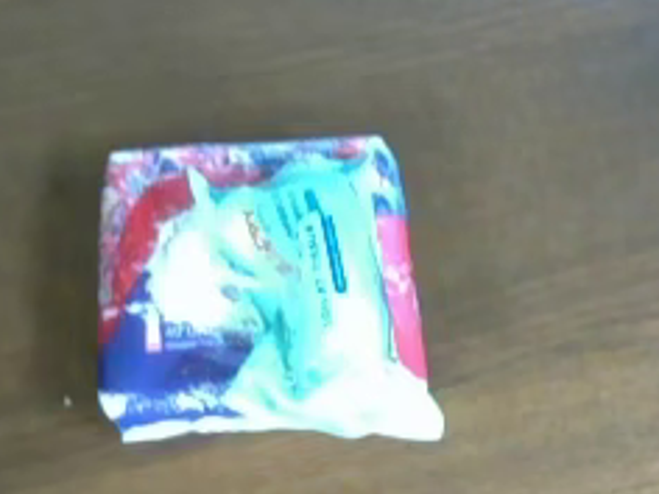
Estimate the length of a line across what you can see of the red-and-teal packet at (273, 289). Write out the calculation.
Physical size ≈ 13.2 cm
Edges: (98, 291), (413, 288)
Size in pixels = √((413 - 98)² + (291 - 288)²) = 315 px
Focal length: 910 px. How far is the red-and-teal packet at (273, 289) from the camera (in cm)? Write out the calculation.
Depth = focal length × physical size / size in pixels = 910 × 13.2 / 315 = 38.1 cm
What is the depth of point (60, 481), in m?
0.41
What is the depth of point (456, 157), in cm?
45.3
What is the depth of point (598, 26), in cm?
47.3
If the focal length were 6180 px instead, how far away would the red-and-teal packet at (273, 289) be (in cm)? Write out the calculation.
Depth = focal length × physical size / size in pixels = 6180 × 13.2 / 315 = 259.0 cm
